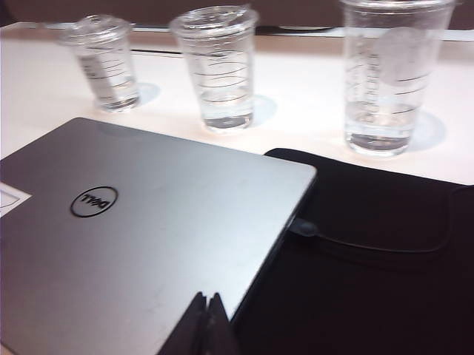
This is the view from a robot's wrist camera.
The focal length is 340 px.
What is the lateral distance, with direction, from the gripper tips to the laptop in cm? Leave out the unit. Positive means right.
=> -8
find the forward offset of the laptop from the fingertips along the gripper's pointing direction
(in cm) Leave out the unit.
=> 15
